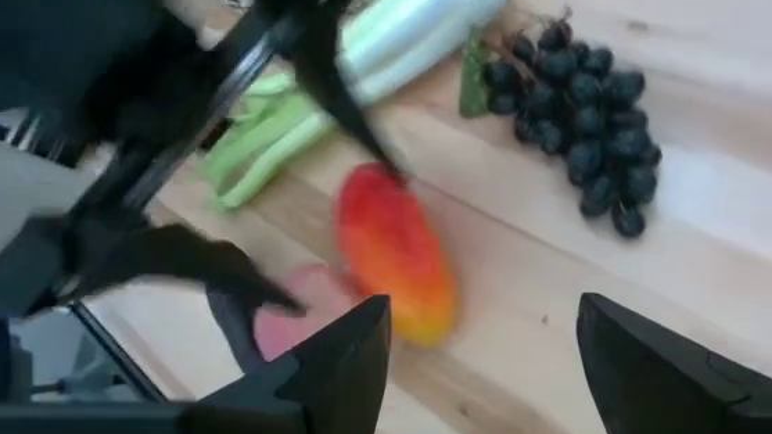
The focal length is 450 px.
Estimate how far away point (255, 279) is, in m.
0.188
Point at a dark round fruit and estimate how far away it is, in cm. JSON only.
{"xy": [585, 151], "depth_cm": 23.2}
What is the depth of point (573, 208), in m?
0.280
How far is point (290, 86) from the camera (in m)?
0.358
